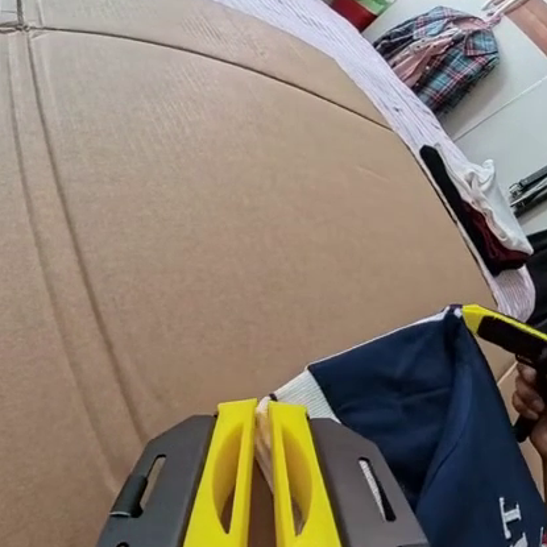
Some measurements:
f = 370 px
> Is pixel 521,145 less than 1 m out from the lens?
No
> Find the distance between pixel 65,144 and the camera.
0.264 m
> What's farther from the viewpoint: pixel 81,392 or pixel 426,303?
Pixel 426,303
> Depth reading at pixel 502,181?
2.086 m
